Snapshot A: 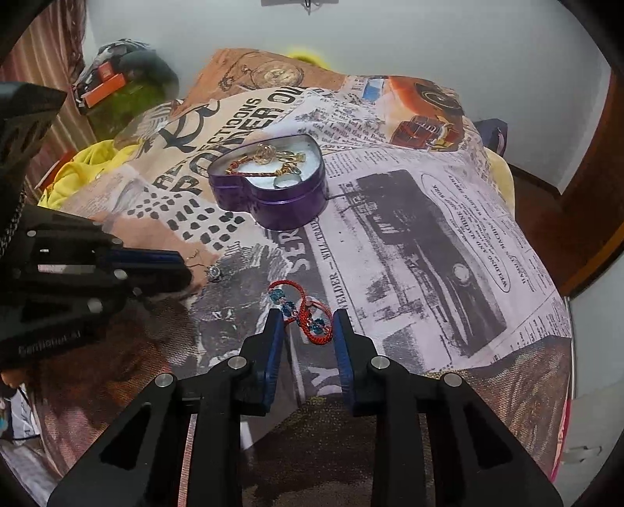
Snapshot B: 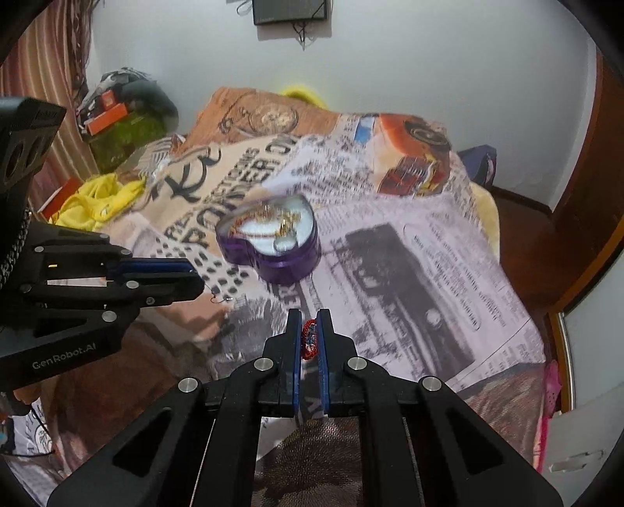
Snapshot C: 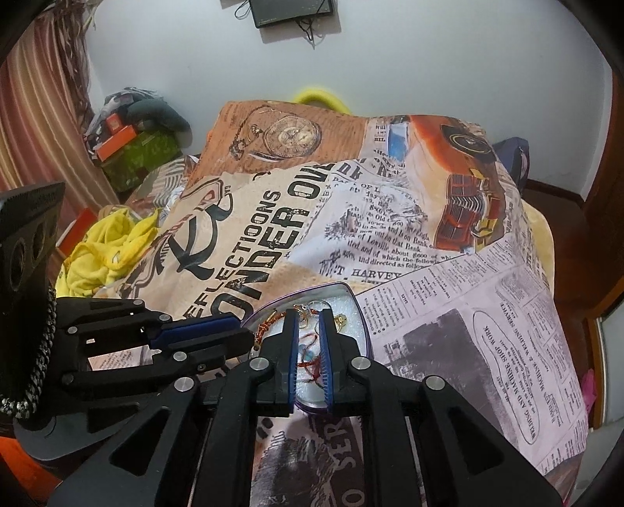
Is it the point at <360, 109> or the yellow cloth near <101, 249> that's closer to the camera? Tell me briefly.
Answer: The yellow cloth near <101, 249> is closer to the camera.
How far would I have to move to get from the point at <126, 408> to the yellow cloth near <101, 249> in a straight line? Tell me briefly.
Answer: Roughly 580mm.
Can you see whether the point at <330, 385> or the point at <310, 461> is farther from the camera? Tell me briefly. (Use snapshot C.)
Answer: The point at <310, 461> is further.
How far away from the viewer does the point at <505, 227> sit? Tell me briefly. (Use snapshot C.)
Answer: That's 235mm.
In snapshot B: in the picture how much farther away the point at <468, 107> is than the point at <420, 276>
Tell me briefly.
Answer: That's about 748mm.
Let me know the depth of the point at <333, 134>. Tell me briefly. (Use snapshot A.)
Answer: Roughly 262mm from the viewpoint.
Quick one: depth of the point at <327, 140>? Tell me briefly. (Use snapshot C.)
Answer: 470mm or so.
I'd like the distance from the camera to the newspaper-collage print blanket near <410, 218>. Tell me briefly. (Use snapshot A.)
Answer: Roughly 168mm from the viewpoint.
